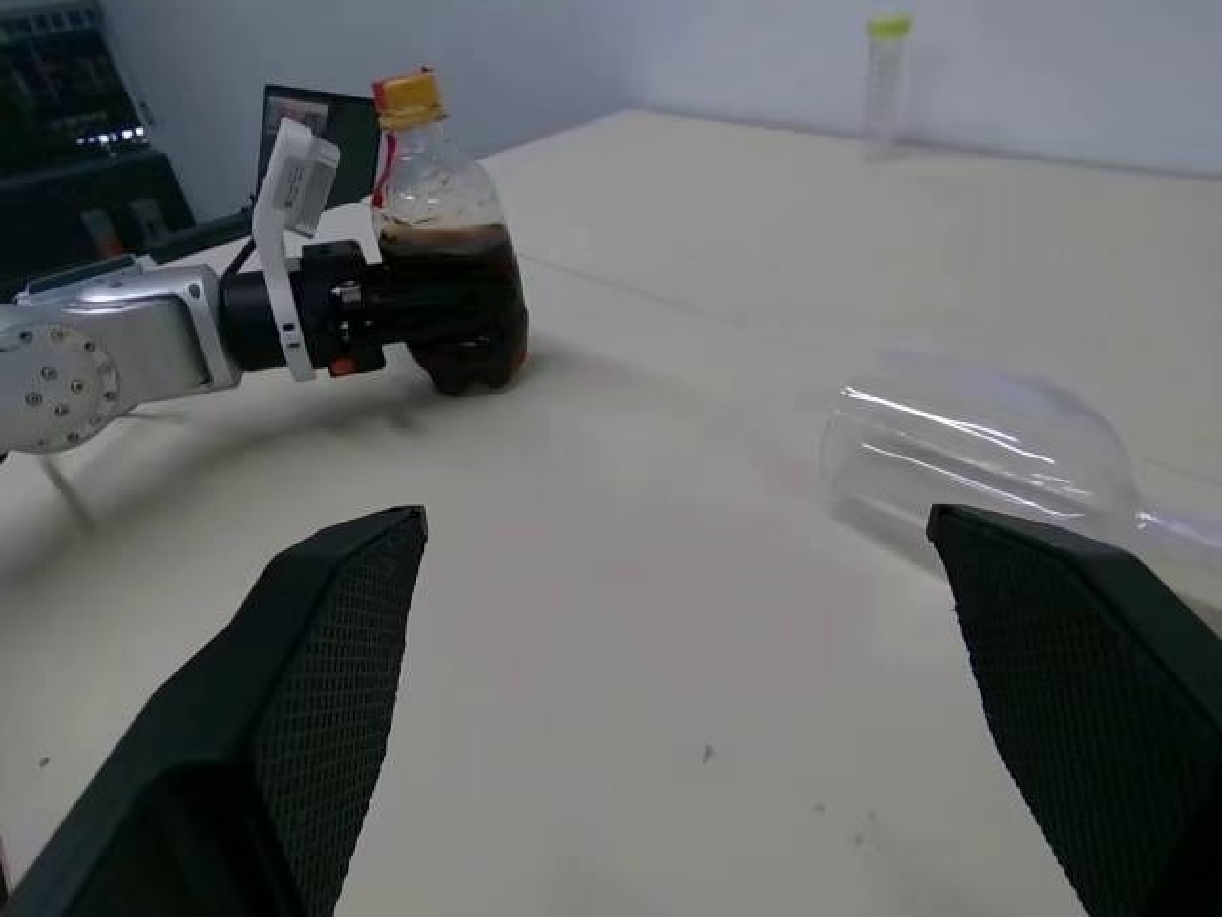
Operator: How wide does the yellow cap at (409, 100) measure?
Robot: Roughly 1.2 inches
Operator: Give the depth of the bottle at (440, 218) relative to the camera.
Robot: Roughly 14.6 inches
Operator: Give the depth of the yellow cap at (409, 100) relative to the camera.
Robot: Roughly 13.9 inches
